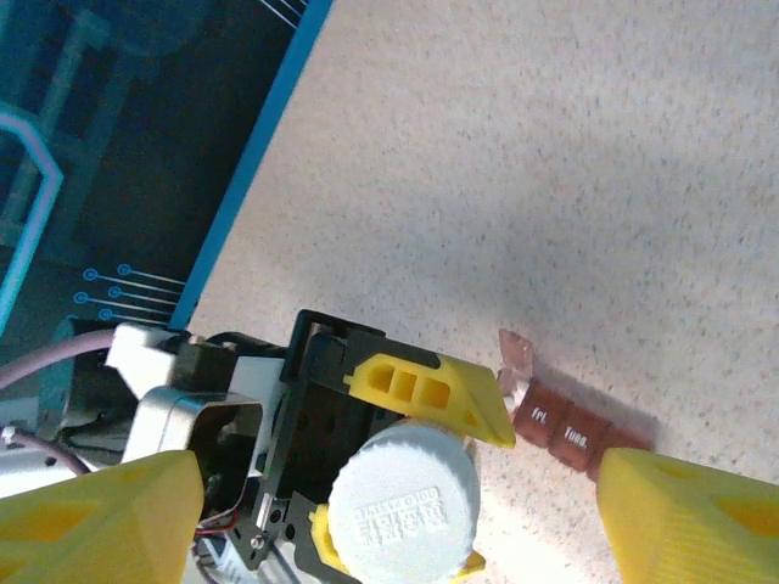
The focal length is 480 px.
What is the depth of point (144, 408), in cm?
15.1
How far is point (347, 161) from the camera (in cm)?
56.1
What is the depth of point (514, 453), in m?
0.364
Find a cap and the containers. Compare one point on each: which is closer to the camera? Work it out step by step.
Cap: at (402, 505), depth ≈ 12.8 cm
Containers: at (572, 426), depth ≈ 32.1 cm
Depths: 12.8 < 32.1
Closer to the camera: cap
